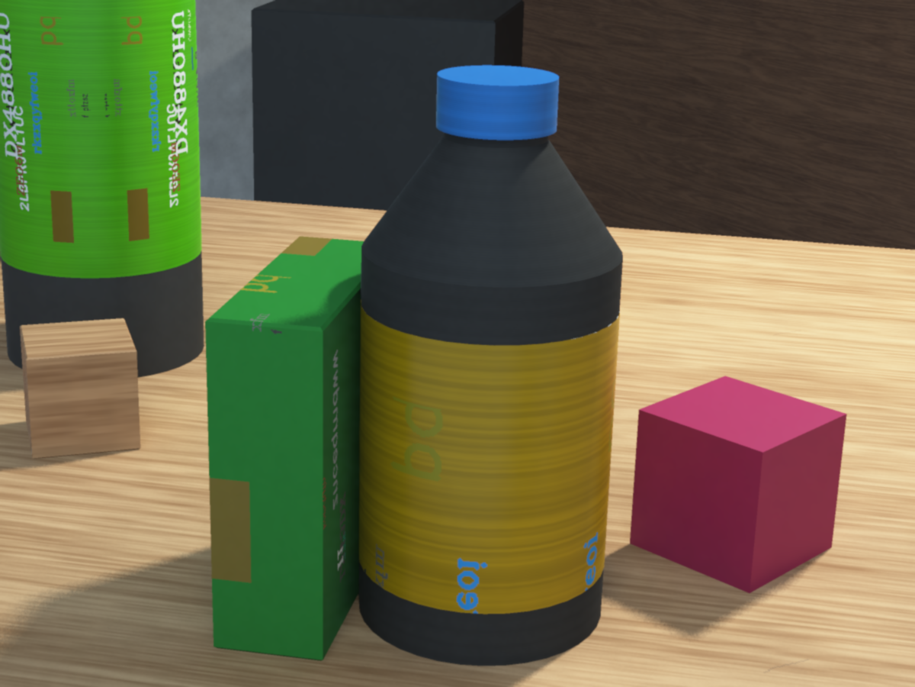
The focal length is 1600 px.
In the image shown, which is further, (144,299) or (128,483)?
(144,299)

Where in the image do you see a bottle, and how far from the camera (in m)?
[487,387], 0.383 m

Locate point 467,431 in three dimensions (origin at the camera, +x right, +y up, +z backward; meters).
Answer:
(0.002, -0.021, -0.388)

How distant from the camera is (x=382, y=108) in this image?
282.6 cm

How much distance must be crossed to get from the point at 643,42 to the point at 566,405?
319.1cm

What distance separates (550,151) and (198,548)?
16.3 centimetres

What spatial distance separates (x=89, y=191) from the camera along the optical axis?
0.57m

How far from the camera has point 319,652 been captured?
407 millimetres

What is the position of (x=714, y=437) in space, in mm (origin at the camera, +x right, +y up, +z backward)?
(72, -26, -446)

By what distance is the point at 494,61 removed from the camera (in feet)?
9.07

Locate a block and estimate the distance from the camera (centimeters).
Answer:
(736, 481), 44.4 centimeters

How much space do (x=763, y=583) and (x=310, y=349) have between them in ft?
0.52

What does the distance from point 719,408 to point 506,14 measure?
2.46 metres

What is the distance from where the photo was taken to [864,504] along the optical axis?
0.51 meters

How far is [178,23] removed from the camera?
57.5cm

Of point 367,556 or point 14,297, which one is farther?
point 14,297

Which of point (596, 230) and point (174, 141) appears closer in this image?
point (596, 230)

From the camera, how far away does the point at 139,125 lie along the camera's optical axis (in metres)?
0.57

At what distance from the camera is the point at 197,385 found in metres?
0.59
